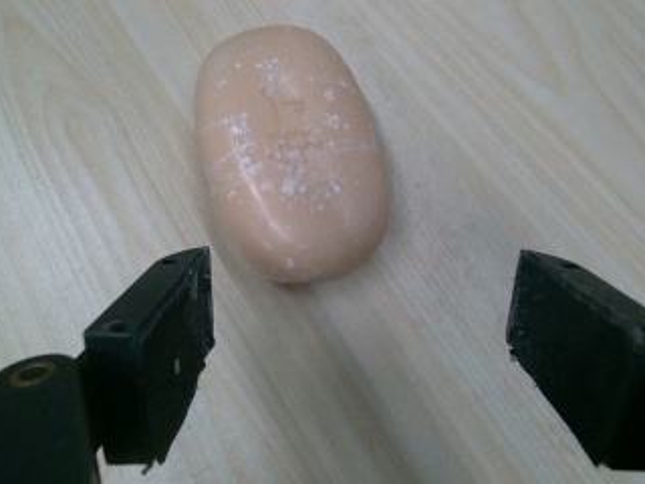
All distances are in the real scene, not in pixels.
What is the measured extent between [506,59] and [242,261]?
133mm

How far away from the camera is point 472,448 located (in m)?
0.143

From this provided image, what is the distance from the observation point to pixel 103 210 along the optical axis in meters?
0.156

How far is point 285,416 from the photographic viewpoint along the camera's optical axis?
0.143 m

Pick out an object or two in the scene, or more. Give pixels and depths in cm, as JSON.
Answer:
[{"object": "soap", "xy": [293, 152], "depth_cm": 13.5}]

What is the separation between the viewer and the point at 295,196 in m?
0.132

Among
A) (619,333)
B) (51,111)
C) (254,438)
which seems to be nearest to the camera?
(619,333)

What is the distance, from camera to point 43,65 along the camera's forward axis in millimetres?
168

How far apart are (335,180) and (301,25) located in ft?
0.274

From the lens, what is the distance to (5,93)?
0.165m

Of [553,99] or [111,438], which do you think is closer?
[111,438]

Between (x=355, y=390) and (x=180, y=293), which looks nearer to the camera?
(x=180, y=293)

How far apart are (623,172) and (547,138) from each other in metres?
0.032

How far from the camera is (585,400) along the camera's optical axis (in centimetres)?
7.5

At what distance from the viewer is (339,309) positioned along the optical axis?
0.151m

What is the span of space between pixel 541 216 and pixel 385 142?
0.210 feet

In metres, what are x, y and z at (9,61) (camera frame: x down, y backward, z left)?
(-0.070, -0.168, 0.122)

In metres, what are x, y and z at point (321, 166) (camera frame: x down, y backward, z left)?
(-0.023, -0.134, 0.000)
